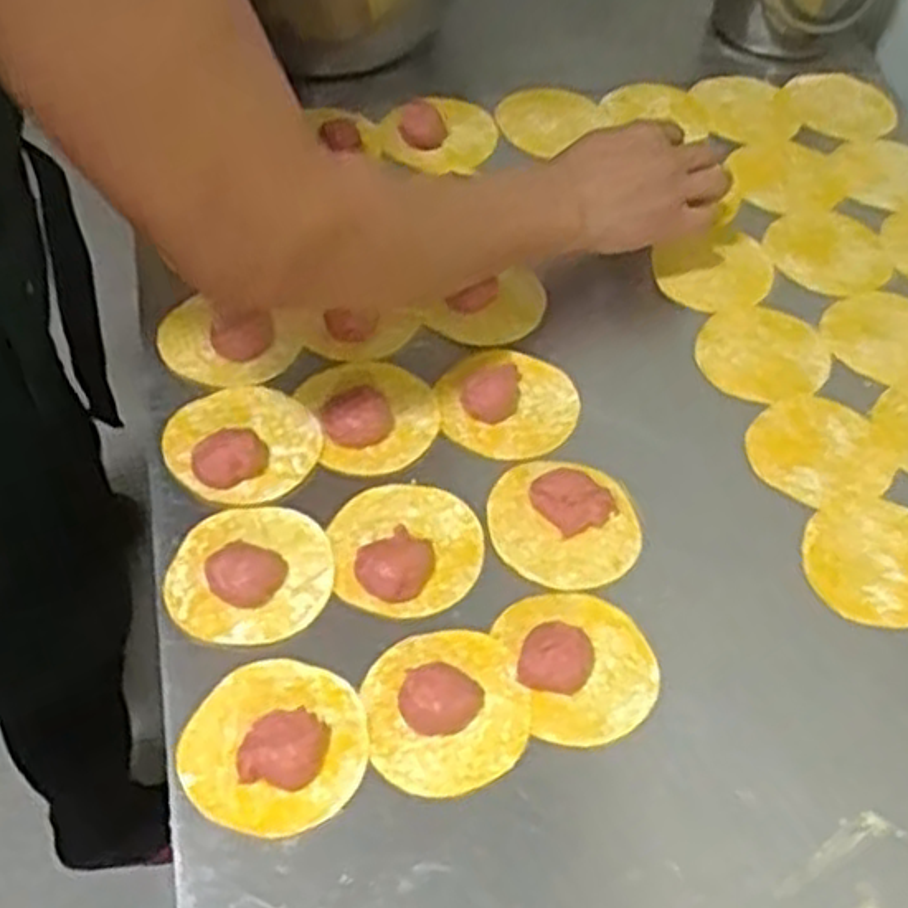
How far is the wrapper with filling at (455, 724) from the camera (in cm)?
52.1
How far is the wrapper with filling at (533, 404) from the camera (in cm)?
64.2
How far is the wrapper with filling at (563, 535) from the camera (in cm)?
59.3
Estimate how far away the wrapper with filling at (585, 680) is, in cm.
54.2
